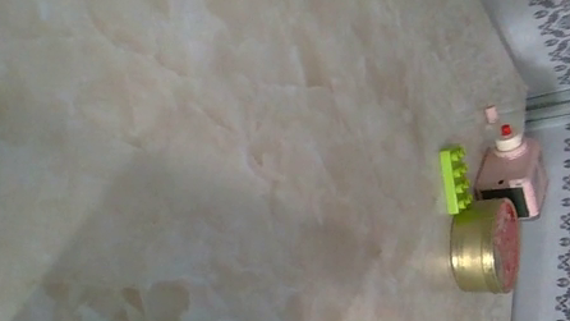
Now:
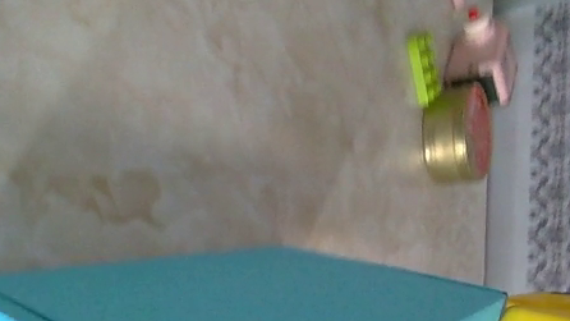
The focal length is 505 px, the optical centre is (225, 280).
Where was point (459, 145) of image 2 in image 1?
[487, 254]
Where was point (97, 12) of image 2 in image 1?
[149, 133]
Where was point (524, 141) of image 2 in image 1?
[552, 251]
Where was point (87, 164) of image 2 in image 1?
[122, 276]
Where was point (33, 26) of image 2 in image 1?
[88, 147]
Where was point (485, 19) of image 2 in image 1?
[517, 139]
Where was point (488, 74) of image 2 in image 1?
[519, 189]
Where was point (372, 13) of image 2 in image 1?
[408, 128]
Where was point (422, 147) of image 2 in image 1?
[449, 254]
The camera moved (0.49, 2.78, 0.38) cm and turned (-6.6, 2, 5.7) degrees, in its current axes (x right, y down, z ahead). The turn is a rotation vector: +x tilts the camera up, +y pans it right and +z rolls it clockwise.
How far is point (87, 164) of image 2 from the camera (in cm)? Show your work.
In image 1: (122, 276)
Lens distortion: small
With the camera's turn undone = (122, 276) rotated by (6.6, -2, -5.7) degrees = (100, 229)
Shift in y = 229 - 164 = 65 px
Pixels from centre = 229 - 280 = -51 px
Depth = (focal length · move down - pixels from centre · move ahead) / shift = (505 · 2.78 - (-51) · 0.38) / 65 = (1403.9 - (-19.38)) / 65 = 1423.28 / 65 = 21.9 cm
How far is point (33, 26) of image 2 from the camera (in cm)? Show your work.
In image 1: (88, 147)
Lens distortion: small
With the camera's turn undone = (88, 147) rotated by (6.6, -2, -5.7) degrees = (47, 97)
Shift in y = 97 - 26 = 71 px
Pixels from centre = 97 - 280 = -183 px
Depth = (focal length · move down - pixels from centre · move ahead) / shift = (505 · 2.78 - (-183) · 0.38) / 71 = (1403.9 - (-69.54)) / 71 = 1473.44 / 71 = 20.8 cm
